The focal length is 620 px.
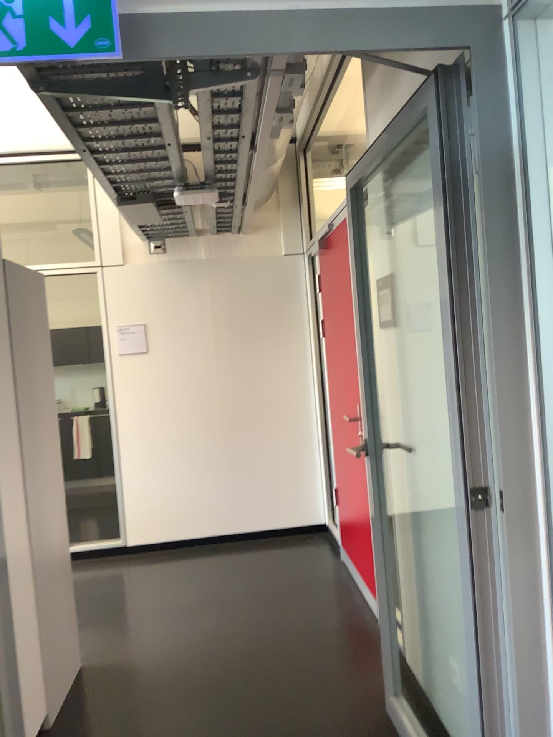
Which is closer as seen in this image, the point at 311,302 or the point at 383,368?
the point at 383,368

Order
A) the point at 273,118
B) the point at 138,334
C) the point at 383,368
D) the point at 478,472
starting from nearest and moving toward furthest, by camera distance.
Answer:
the point at 478,472 → the point at 273,118 → the point at 383,368 → the point at 138,334

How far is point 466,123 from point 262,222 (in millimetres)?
3323

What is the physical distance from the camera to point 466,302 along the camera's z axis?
4.83 feet

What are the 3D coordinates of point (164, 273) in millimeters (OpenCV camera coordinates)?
(-840, -688, 4562)

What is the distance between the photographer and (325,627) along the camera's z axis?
10.3 ft

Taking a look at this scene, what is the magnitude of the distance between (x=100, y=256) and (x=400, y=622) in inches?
129

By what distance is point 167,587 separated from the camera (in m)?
3.88

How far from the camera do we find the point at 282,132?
2.38m

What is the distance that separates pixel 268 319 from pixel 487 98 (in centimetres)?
332

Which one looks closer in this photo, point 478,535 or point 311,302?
point 478,535

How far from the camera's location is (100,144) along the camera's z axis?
7.84 feet

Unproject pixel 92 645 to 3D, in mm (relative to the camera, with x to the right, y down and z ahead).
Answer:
(-955, 1434, 3172)

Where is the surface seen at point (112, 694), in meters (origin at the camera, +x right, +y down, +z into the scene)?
(-0.72, 1.43, 2.69)

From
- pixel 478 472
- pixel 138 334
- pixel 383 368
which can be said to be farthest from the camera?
pixel 138 334

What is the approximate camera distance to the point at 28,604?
2.27m

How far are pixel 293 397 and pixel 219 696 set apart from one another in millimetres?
2399

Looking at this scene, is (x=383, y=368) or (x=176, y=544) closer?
(x=383, y=368)

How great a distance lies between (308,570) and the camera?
3979 mm

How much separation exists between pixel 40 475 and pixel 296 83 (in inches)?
72.5

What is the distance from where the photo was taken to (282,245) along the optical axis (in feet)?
15.2

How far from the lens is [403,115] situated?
1649 mm

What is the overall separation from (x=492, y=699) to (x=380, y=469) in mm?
959
